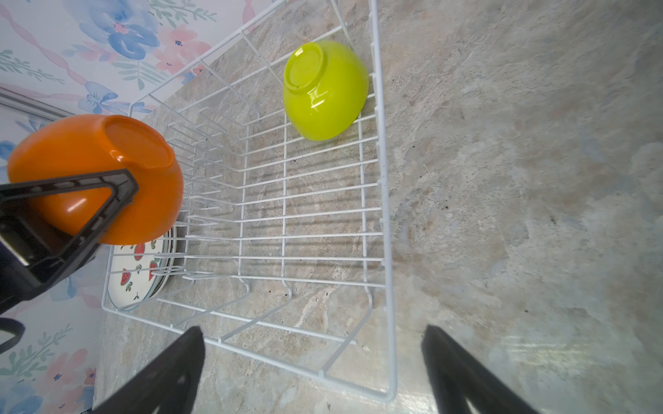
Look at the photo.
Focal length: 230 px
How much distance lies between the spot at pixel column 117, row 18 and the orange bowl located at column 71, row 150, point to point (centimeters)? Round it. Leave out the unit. 45
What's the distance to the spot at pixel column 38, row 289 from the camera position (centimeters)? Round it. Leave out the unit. 14
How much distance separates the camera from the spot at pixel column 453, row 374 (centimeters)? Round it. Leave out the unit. 8
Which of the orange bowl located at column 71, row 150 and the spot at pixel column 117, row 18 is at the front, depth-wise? orange bowl located at column 71, row 150
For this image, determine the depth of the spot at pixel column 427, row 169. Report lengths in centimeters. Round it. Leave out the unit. 25
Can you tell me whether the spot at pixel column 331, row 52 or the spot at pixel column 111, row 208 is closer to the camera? spot at pixel column 111, row 208
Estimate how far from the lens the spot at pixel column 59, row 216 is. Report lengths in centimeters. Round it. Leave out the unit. 16
